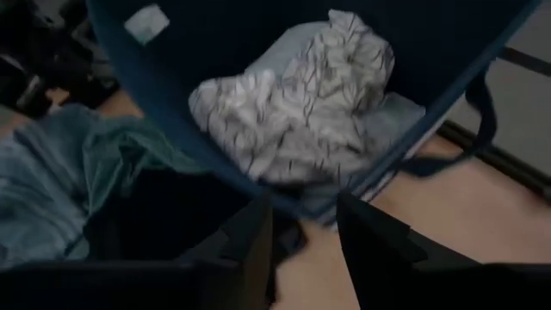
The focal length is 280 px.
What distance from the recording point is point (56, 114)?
0.45m

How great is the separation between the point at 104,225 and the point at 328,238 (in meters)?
0.32

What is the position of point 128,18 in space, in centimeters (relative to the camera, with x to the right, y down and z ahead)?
(-19.2, -18.0, 35.9)

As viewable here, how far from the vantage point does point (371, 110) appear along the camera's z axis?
0.37 meters

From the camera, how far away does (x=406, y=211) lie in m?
0.39

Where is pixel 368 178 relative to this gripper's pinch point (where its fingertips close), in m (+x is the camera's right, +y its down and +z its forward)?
(0.048, -0.005, 0.067)

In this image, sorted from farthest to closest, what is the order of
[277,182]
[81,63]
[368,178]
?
[81,63]
[277,182]
[368,178]

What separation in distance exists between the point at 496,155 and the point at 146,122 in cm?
53.0

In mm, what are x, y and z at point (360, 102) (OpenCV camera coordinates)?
(103, -66, 342)

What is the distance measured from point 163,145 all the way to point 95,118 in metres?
0.14

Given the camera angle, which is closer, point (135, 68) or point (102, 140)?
point (135, 68)

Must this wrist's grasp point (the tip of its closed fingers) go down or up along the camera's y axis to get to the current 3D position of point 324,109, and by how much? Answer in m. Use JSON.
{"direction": "up", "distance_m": 0.072}

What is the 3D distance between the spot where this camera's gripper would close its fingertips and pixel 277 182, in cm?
18.0

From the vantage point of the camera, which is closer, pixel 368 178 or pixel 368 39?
pixel 368 178

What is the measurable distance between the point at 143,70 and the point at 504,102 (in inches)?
19.67

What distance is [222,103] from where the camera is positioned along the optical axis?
0.29m

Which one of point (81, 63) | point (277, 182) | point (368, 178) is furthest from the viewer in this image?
point (81, 63)

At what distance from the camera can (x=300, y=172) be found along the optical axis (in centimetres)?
28.8

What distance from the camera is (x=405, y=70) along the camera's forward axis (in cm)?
36.1

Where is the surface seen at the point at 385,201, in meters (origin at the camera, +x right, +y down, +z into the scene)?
(0.156, 0.063, 0.400)

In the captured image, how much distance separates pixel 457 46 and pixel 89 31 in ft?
1.69

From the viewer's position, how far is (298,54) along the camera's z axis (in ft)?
1.33

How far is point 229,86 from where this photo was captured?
30.0cm

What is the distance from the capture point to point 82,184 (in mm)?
447

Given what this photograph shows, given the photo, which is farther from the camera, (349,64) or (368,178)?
(349,64)

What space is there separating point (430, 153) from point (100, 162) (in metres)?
0.50

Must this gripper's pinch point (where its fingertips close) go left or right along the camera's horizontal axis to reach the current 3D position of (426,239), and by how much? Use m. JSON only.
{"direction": "right", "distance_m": 0.026}
